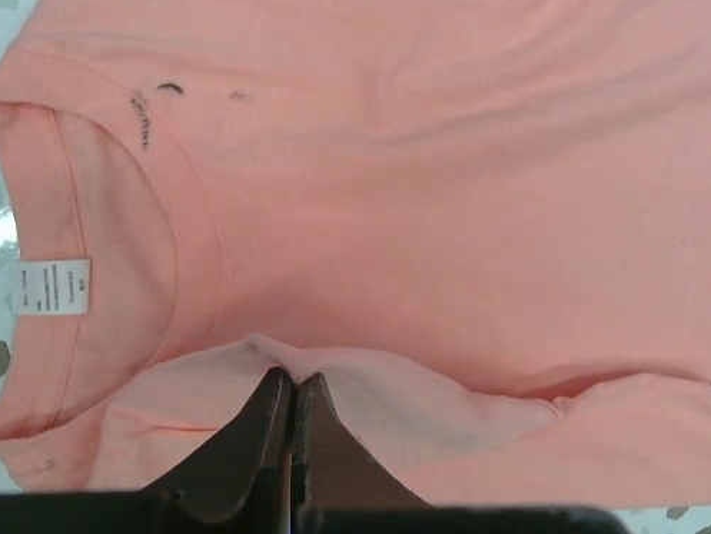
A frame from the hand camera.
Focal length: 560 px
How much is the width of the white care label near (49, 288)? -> 3.4 centimetres
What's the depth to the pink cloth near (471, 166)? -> 29.0 centimetres
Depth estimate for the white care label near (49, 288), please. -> 25.8 centimetres
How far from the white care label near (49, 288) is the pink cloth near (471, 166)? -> 21.6 centimetres
